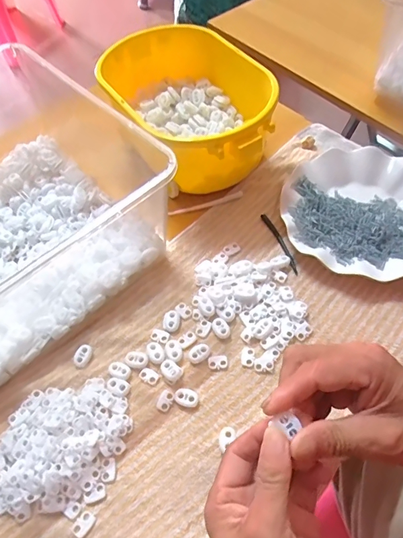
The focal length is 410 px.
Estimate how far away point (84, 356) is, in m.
0.400
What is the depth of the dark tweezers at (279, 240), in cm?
46.3
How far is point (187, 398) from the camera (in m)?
0.374
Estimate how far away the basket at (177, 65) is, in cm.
51.7
